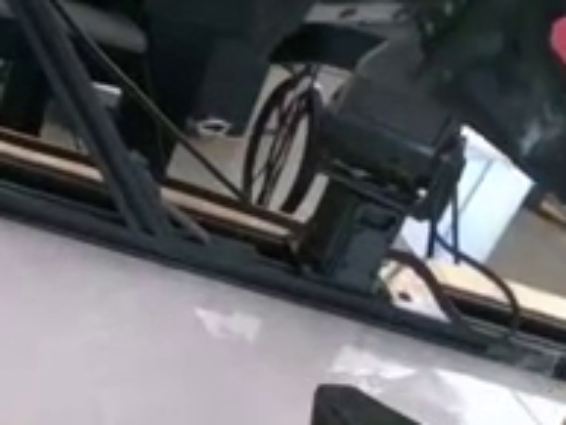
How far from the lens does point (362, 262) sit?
66.2 centimetres

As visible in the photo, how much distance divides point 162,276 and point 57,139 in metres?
0.149

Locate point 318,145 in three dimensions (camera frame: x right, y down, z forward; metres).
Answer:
(0.019, -0.043, 0.646)

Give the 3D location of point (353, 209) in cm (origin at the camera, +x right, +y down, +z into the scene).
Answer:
(4.1, -0.1, 64.5)

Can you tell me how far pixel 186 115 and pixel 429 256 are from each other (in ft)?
1.148

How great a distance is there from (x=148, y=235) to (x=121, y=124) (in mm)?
129

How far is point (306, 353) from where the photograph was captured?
581 mm

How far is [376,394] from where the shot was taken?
0.570 m

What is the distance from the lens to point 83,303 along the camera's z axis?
523 millimetres

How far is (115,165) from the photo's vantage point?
1.909ft

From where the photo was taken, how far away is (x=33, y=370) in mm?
443

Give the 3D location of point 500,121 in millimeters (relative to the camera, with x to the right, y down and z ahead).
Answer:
(66, -28, 328)

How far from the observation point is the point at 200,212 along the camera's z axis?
2.231 feet

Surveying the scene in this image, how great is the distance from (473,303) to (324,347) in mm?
162

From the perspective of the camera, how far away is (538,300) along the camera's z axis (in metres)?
0.782

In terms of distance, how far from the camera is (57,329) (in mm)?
486
